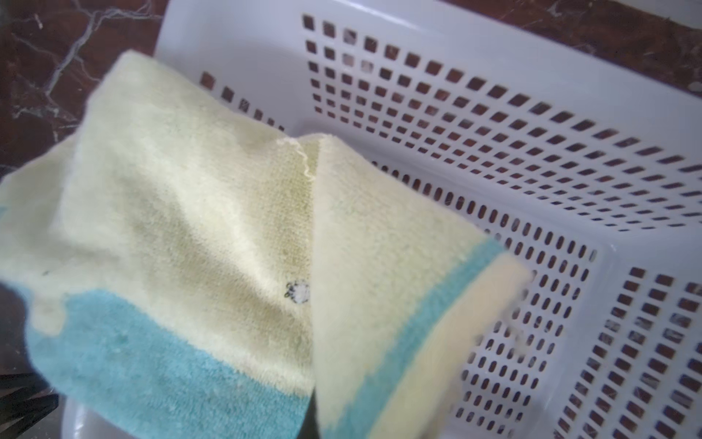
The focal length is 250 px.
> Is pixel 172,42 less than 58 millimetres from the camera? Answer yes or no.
No
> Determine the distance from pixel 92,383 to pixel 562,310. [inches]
12.4 inches
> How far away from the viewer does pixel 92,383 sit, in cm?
11.3 centimetres
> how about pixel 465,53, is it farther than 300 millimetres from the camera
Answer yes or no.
No
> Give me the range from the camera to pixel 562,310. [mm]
209 millimetres
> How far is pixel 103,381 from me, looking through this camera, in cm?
11.3 centimetres
